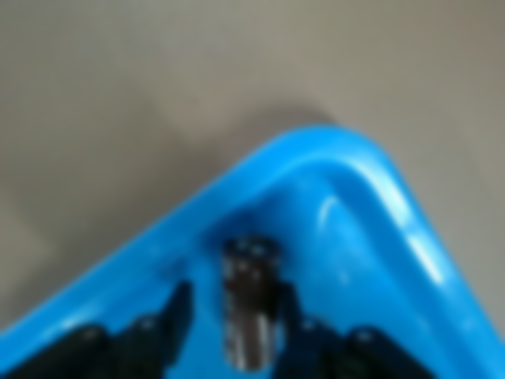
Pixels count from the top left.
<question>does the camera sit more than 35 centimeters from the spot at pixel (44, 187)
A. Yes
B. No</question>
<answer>B</answer>
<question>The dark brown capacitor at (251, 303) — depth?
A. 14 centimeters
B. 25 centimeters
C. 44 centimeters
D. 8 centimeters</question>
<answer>A</answer>
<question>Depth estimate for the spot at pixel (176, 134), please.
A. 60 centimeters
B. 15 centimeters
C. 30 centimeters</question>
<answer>B</answer>
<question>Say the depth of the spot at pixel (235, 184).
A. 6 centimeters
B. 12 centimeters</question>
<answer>B</answer>
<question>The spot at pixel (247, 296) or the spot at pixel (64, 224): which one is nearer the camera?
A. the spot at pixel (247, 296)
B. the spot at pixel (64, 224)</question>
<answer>A</answer>
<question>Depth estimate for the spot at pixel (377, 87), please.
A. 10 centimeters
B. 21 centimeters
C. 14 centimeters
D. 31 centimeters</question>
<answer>C</answer>
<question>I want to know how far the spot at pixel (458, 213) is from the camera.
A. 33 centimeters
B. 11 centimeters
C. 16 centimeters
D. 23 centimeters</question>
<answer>C</answer>
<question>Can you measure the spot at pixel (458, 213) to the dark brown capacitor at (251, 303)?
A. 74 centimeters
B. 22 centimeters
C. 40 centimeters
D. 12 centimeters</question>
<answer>D</answer>
